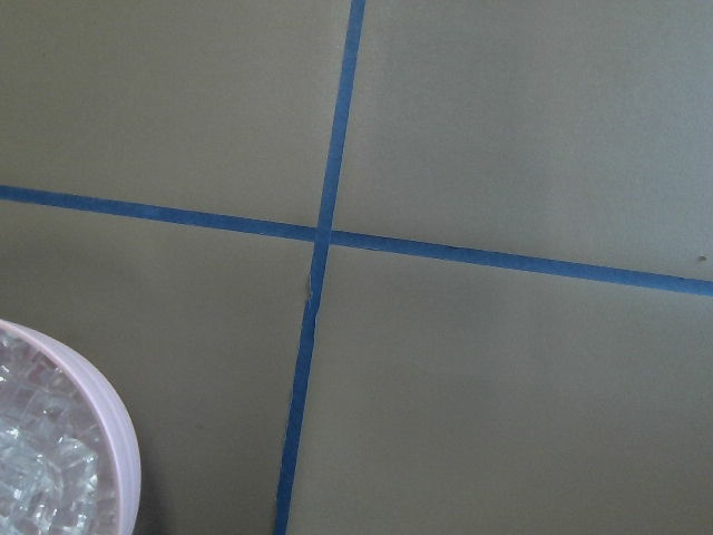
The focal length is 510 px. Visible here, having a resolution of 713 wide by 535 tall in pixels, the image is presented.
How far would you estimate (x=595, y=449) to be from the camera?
0.345m

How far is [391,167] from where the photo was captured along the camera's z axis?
36.3 centimetres

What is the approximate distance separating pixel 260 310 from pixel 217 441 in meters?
0.092

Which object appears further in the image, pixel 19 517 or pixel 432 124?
pixel 432 124

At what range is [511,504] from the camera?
1.123ft

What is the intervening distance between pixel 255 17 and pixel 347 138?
0.112 m

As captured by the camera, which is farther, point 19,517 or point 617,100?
point 617,100

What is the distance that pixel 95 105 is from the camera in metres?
0.368

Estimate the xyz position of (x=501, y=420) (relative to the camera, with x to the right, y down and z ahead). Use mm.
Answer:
(97, 104, 347)

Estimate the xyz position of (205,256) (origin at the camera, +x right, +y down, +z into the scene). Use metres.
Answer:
(-0.106, -0.006, 0.357)

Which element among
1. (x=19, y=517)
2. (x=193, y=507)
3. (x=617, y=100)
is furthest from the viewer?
(x=617, y=100)

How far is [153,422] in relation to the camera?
1.139ft

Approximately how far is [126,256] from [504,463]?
0.293 meters

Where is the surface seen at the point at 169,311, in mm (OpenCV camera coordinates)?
(-129, 31, 354)

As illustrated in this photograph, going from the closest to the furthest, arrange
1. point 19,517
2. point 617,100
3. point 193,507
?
1. point 19,517
2. point 193,507
3. point 617,100

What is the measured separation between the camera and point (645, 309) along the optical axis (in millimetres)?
353

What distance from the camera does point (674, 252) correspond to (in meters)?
0.356

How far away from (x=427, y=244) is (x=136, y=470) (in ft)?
0.737

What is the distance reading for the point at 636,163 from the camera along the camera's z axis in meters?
0.362

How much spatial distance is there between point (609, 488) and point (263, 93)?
36.1 cm

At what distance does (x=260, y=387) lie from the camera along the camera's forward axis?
350 mm

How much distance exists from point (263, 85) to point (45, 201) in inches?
6.85

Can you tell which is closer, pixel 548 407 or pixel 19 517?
pixel 19 517
